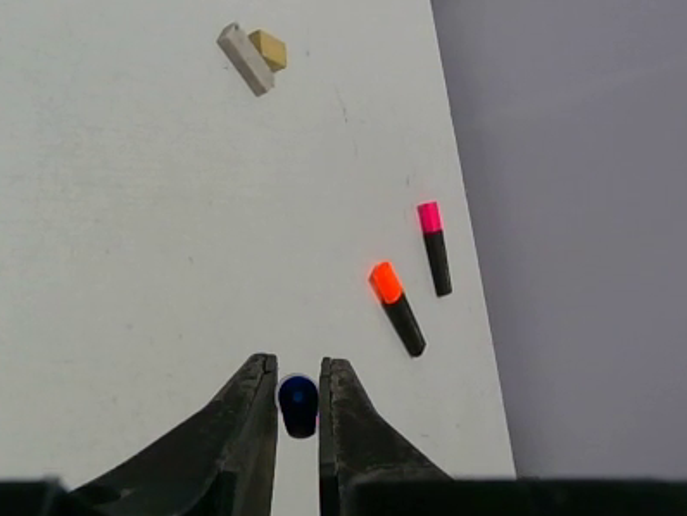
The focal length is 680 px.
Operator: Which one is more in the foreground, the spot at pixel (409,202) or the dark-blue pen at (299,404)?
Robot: The dark-blue pen at (299,404)
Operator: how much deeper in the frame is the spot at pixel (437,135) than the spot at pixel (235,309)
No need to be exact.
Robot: ~37 cm
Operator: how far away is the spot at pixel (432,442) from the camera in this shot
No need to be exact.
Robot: ~70 cm
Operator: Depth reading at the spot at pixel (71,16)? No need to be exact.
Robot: ~40 cm
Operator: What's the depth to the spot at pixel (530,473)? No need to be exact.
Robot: ~93 cm
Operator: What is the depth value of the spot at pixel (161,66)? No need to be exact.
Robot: ~46 cm
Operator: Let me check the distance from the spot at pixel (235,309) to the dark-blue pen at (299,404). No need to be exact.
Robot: ~35 cm
